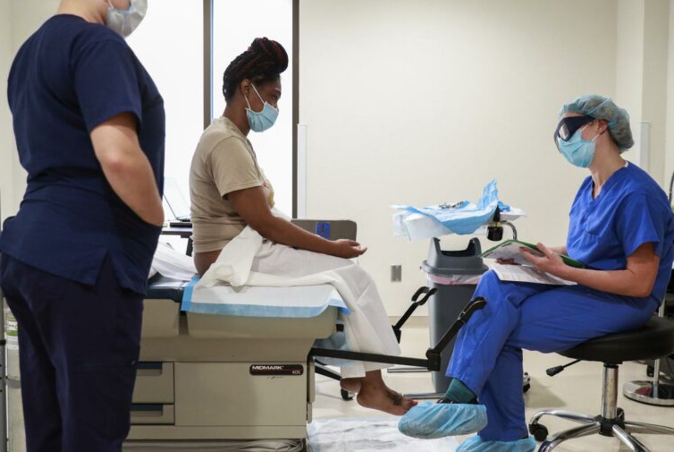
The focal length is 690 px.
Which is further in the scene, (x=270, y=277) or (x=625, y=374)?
(x=625, y=374)

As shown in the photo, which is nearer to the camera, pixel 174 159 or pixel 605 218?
pixel 605 218

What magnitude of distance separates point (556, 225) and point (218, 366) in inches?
130

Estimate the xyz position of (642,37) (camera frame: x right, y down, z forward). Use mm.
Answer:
(1968, -1217, 4502)

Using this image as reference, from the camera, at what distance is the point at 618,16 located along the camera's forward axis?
4.86 metres

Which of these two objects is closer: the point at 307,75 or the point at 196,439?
the point at 196,439

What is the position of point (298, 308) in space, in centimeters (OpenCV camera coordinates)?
(-12, 25, 208)

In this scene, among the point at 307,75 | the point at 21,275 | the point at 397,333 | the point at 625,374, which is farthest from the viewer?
the point at 307,75

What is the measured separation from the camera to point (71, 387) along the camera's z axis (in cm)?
128

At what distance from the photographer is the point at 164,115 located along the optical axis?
1420 mm

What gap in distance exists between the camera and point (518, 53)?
4.85 meters

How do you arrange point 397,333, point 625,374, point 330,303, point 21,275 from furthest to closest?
1. point 625,374
2. point 397,333
3. point 330,303
4. point 21,275

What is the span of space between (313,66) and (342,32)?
31 centimetres

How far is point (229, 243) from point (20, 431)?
0.81m

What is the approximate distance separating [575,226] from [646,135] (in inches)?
91.3

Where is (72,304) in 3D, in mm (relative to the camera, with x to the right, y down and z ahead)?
(-489, 146, 1266)

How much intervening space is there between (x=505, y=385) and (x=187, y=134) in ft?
11.0

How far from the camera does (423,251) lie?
4.88 meters

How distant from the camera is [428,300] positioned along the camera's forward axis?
342 centimetres

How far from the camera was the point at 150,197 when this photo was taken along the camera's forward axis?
4.24 ft

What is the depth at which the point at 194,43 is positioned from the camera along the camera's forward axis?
4923 mm

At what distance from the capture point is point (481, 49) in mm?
4846

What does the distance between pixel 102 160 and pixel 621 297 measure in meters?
1.73
